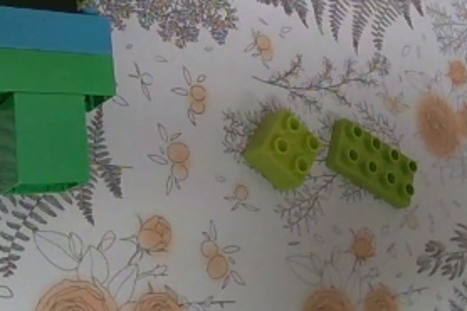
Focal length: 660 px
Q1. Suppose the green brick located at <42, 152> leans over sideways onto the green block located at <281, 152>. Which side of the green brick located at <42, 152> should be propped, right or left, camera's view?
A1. right

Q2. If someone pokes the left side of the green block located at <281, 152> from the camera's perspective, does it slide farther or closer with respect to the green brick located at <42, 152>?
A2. farther

